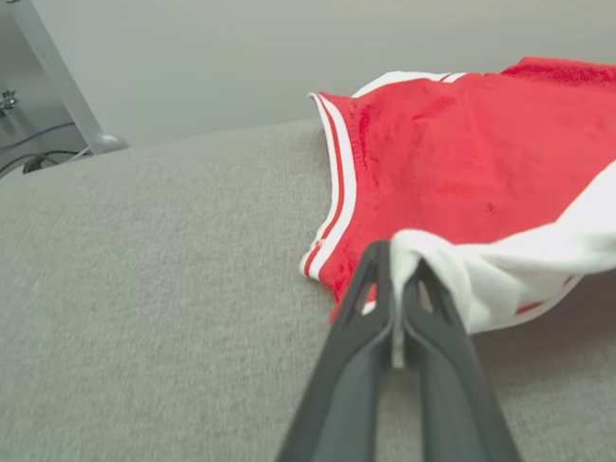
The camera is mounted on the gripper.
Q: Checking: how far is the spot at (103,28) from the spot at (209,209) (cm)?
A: 38.2 cm
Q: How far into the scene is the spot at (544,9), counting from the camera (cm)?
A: 51.3 cm
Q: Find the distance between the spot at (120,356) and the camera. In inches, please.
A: 9.5 in
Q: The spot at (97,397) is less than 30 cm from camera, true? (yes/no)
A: yes
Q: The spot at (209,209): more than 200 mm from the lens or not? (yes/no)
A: yes
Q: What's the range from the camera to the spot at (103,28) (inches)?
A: 22.4 in
